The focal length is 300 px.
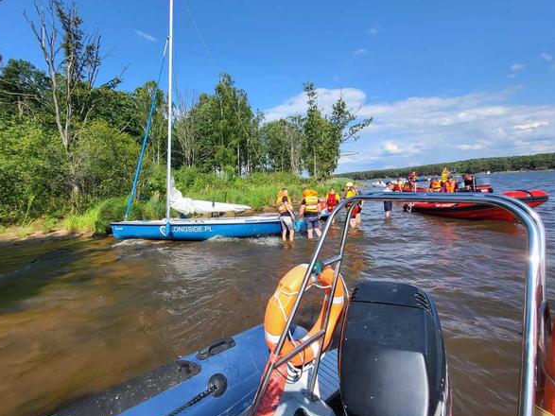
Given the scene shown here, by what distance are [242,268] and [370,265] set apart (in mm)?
2828

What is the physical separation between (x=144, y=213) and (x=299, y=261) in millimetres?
8272

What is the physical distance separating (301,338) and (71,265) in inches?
280

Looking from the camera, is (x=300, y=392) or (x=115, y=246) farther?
(x=115, y=246)

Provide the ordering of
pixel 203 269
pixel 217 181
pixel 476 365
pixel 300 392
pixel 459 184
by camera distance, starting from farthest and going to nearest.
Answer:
pixel 217 181
pixel 459 184
pixel 203 269
pixel 476 365
pixel 300 392

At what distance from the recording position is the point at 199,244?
9635 mm

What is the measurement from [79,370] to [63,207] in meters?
12.2

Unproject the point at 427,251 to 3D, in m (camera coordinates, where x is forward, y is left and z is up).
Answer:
(7.67, -3.75, -1.09)

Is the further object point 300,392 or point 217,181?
point 217,181

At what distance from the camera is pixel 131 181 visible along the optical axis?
15.0m

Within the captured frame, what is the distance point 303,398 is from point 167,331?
2.90m

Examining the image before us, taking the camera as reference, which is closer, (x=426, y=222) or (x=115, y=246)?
(x=115, y=246)

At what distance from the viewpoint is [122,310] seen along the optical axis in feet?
15.7

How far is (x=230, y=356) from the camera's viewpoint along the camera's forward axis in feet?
8.28

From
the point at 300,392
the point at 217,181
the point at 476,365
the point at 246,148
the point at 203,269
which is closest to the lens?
the point at 300,392

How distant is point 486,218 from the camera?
12.4 meters

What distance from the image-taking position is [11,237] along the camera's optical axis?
10403 mm

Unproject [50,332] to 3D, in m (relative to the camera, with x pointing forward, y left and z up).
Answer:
(4.14, 3.17, -1.73)

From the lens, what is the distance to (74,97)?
836 inches

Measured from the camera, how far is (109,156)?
45.6 feet

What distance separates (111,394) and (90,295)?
13.4 feet

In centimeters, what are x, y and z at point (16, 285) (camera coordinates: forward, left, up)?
(612, 543, -160)

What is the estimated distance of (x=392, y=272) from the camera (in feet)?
19.8
